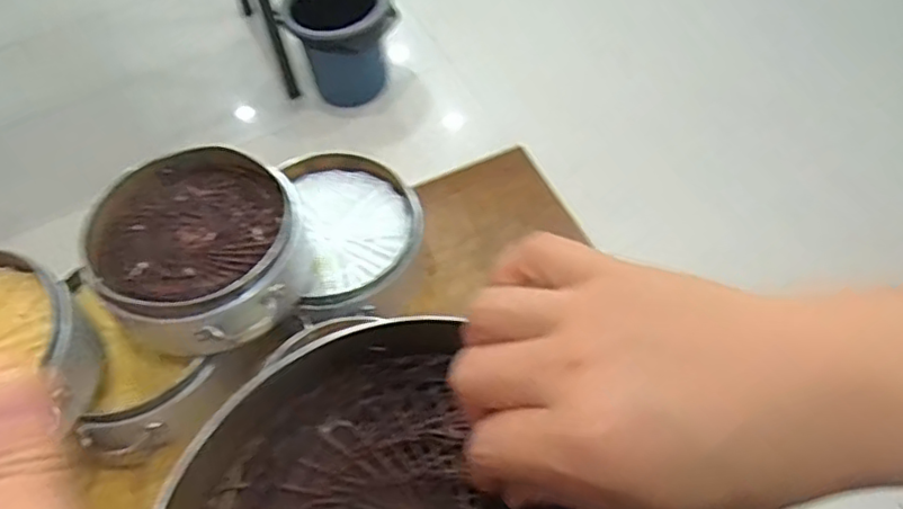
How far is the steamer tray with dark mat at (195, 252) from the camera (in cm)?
67.1
